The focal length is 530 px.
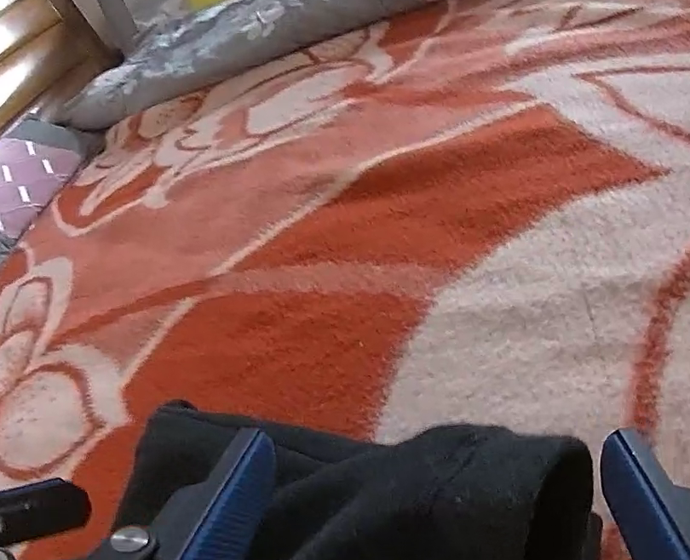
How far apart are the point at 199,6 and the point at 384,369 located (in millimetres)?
1692

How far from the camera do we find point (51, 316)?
2.047ft

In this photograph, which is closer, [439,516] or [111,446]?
[439,516]

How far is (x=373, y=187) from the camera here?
469mm

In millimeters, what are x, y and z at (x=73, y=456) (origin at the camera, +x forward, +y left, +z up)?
(402, 244, -148)

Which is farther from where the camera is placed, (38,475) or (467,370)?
(38,475)

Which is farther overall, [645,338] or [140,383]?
[140,383]

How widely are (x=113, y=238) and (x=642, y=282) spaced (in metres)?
0.659

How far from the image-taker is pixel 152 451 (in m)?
0.241

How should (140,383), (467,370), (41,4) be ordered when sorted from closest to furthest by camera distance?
(467,370) → (140,383) → (41,4)

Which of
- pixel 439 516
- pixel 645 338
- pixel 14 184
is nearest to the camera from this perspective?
pixel 439 516

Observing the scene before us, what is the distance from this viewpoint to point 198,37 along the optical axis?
1129 mm

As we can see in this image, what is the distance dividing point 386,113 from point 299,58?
0.419 m

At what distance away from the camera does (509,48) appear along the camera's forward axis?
58.6cm

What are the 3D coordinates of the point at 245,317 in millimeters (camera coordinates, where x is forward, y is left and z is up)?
(417, 79, -29)

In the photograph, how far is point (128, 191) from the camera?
0.821 metres

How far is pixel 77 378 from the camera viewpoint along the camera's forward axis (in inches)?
19.15

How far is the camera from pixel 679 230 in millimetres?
276

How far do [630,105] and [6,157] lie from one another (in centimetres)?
134.6

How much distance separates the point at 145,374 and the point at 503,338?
1.004ft

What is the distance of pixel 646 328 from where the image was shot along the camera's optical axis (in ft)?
0.793

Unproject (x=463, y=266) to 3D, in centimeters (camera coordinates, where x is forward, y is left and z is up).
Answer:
(34.3, -7.8, 0.9)

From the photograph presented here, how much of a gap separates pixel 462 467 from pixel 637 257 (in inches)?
7.97
